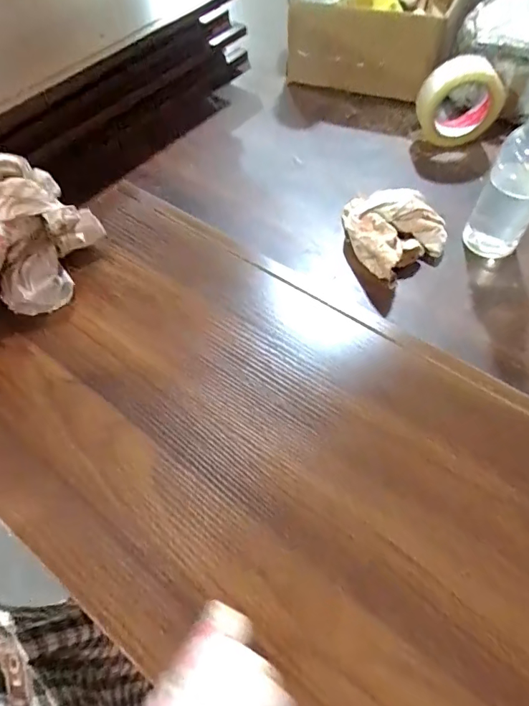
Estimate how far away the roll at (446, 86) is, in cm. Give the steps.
Opposite edges: (460, 55), (460, 145)
Real size: about 12.6 cm
Size in pixels = 145 - 55 = 90 px
Focal length: about 440 px
Distance from the camera = focal length * real size / size in pixels = 440 * 12.6 / 90 = 61.6 cm
